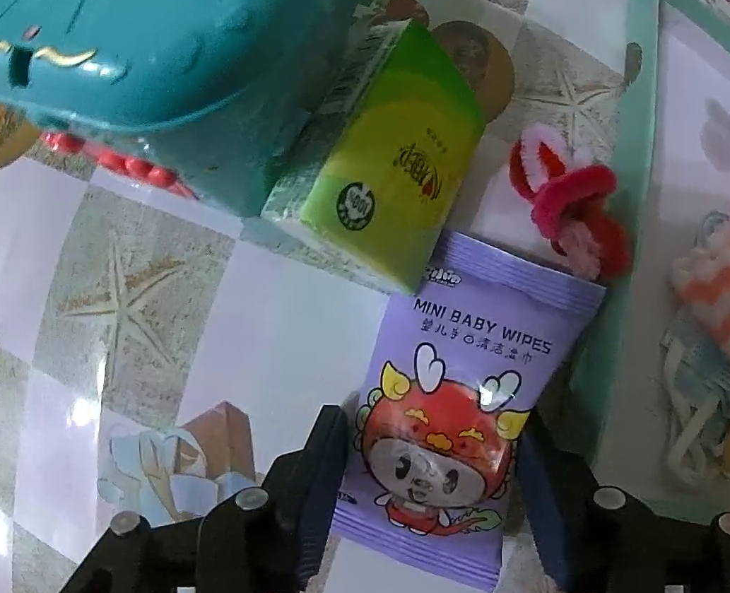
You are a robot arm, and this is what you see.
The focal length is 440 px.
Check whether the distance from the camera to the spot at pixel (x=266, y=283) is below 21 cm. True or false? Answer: true
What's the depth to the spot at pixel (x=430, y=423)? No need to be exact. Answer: ~11 cm
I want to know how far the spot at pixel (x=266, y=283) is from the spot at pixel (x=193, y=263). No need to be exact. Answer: ~2 cm
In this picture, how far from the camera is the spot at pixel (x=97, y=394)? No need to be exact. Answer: ~11 cm
